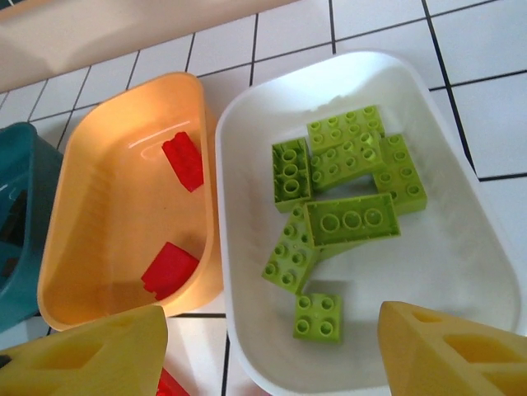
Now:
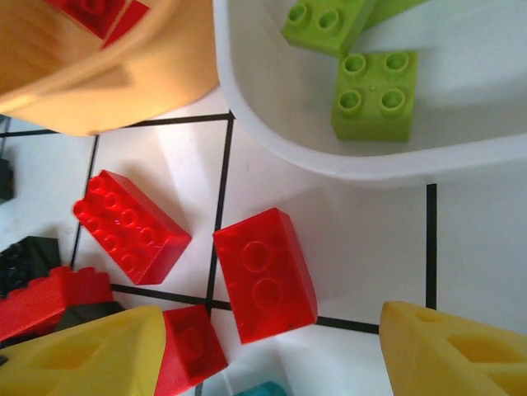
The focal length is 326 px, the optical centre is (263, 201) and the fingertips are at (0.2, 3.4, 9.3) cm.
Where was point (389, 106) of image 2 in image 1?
[324, 332]
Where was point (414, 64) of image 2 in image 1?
[337, 304]
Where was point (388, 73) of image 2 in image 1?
[323, 310]
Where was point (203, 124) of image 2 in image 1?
[211, 320]
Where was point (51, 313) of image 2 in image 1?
out of view
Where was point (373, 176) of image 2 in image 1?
out of view
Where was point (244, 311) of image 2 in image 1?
out of view
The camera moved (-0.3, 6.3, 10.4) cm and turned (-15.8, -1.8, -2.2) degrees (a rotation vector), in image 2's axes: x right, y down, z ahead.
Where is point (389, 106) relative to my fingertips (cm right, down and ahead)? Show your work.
Same point in image 1: (324, 332)
Lens distortion: small
Without the rotation = (324, 332) rotated by (15.8, 1.8, 2.2) degrees = (327, 239)
Parallax in y = 239 - 106 = 133 px
Pixels from centre = 239 - 201 = 38 px
Depth = (focal length · move down - pixels from centre · move ahead) / parallax = (326 · 6.3 - 38 · 10.4) / 133 = (2053.8 - 395.2) / 133 = 1658.6 / 133 = 12.5 cm
Right of the camera = (x - centre x) · depth / focal length = (389 - 263) · 12.5 / 326 = 4.8 cm
Down from the camera = (y - centre y) · depth / focal length = (106 - 201) · 12.5 / 326 = -3.6 cm
From the fingertips = (right, down, depth) - fingertips = (4.8, -3.6, 12.5) - (0.2, 3.4, 9.3) = (4.6, -7.0, 3.2) cm
Would the fingertips close on that exact spot? no
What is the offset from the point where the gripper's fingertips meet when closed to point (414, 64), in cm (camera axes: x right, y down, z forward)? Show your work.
Same point in image 1: (337, 304)
Lens distortion: small
Without the rotation = (337, 304) rotated by (15.8, 1.8, 2.2) degrees = (342, 214)
Parallax in y = 214 - 64 = 150 px
Pixels from centre = 214 - 201 = 13 px
Depth = (focal length · move down - pixels from centre · move ahead) / parallax = (326 · 6.3 - 13 · 10.4) / 150 = (2053.8 - 135.2) / 150 = 1918.6 / 150 = 12.8 cm
Right of the camera = (x - centre x) · depth / focal length = (414 - 263) · 12.8 / 326 = 5.9 cm
Down from the camera = (y - centre y) · depth / focal length = (64 - 201) · 12.8 / 326 = -5.4 cm
From the fingertips = (right, down, depth) - fingertips = (5.9, -5.4, 12.8) - (0.2, 3.4, 9.3) = (5.7, -8.8, 3.5) cm
Would the fingertips close on that exact spot? no
